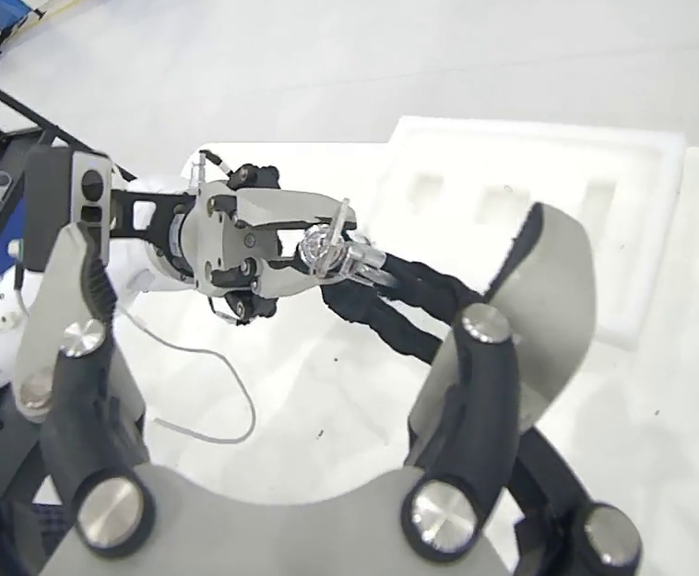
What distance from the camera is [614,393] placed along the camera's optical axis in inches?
16.58

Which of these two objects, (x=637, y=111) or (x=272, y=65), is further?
(x=272, y=65)

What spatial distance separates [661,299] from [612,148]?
0.495 feet

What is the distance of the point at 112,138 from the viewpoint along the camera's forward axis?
8.758 feet

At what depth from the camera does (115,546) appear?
57 mm

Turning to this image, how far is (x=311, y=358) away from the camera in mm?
572

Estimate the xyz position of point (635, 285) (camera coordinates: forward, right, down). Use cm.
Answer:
(40.1, 24.4, -0.2)

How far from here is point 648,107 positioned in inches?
42.71

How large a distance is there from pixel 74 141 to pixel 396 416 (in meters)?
1.039

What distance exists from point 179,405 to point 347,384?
0.884 ft

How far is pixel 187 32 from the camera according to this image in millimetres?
2621

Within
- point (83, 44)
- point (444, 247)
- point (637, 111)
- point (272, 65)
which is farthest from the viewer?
point (83, 44)

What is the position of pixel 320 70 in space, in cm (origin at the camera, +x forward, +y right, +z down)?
(177.9, -12.7, -92.0)

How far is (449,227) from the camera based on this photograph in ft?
1.663

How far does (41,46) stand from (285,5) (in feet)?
14.543

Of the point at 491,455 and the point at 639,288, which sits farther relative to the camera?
the point at 639,288

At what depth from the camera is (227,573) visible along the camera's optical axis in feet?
0.196

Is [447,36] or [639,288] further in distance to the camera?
[447,36]

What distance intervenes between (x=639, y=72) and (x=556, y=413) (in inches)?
43.61

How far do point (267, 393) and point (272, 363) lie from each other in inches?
1.45

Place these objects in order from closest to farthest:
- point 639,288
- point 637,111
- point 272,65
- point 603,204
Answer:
point 639,288, point 603,204, point 637,111, point 272,65

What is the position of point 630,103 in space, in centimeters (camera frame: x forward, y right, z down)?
(111.0, 71.2, -45.9)

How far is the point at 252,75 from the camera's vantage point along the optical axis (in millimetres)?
2042
